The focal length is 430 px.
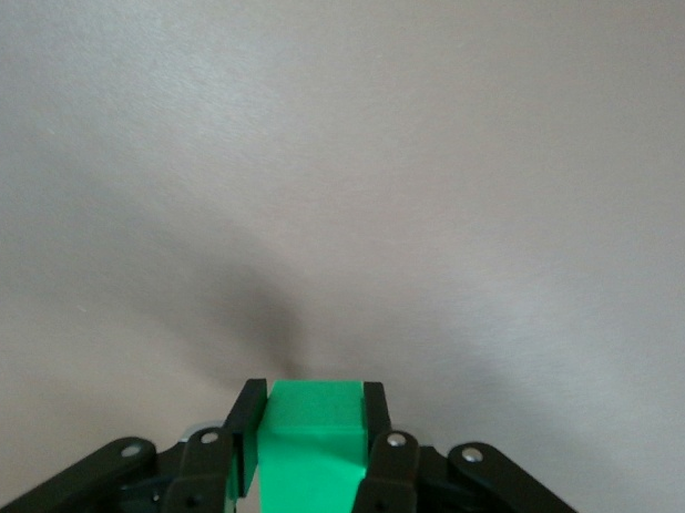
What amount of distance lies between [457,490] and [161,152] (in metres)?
0.173

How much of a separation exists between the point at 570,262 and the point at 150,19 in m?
0.218

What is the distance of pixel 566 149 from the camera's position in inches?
7.68

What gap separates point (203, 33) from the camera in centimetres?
18.5

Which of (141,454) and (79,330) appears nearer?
(141,454)

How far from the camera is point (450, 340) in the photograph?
0.679 ft

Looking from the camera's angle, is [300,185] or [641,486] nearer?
[300,185]

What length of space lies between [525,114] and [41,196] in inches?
8.62

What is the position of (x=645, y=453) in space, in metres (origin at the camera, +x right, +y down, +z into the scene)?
(0.158, 0.103, 0.221)

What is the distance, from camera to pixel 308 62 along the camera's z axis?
0.189m

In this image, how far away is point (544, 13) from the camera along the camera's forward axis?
0.186 metres

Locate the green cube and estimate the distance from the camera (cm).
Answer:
(312, 441), 13.2 cm

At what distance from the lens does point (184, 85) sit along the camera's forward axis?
0.187 meters

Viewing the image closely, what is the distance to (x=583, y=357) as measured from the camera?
21.2 centimetres

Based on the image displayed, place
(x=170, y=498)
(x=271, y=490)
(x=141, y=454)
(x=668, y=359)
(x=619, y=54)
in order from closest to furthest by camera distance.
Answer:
(x=170, y=498), (x=141, y=454), (x=271, y=490), (x=619, y=54), (x=668, y=359)

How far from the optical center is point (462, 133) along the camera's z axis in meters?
0.195

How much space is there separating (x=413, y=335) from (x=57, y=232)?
0.558ft

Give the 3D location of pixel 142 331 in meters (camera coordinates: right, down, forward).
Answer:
(-0.093, 0.035, 0.198)
